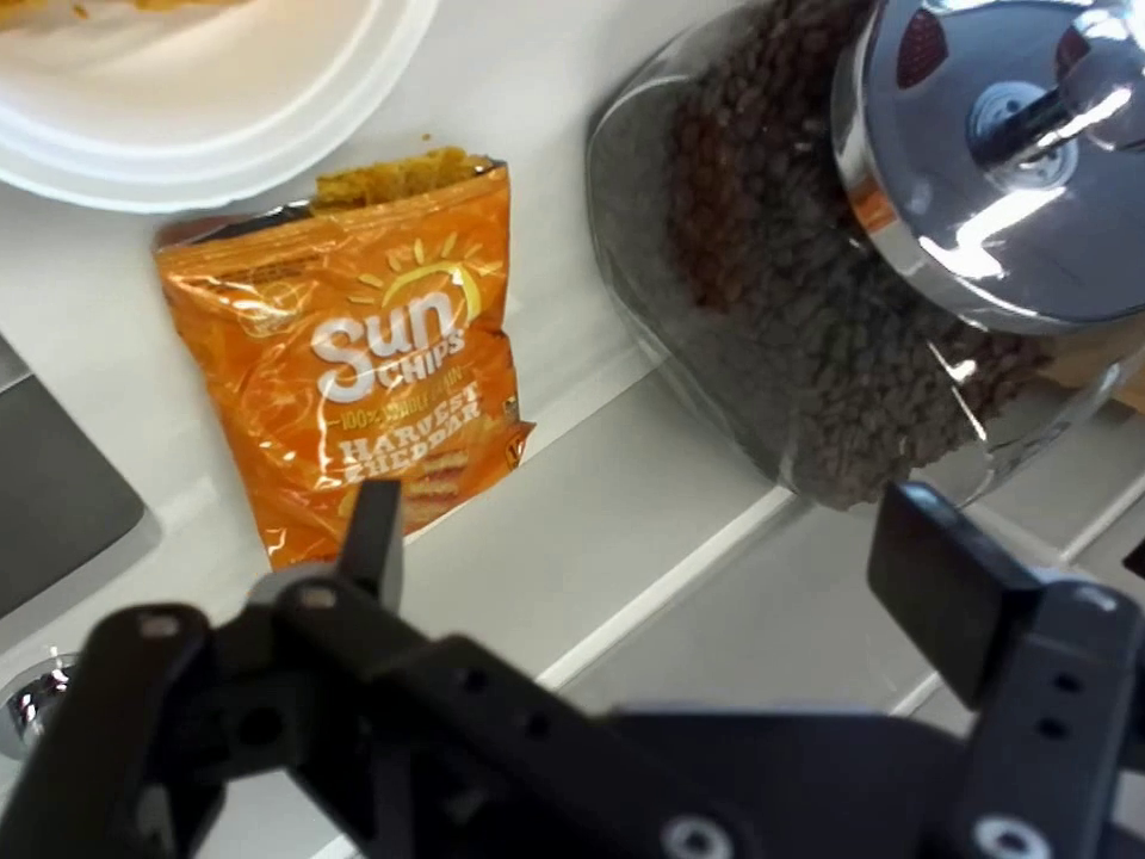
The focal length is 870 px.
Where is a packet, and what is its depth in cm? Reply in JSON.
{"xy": [332, 294], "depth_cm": 29.4}
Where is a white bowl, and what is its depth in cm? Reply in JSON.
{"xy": [136, 111], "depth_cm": 22.7}
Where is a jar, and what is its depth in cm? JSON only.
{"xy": [910, 180], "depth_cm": 25.8}
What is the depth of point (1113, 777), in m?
0.08
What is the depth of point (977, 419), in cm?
30.4
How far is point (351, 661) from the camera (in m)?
0.10
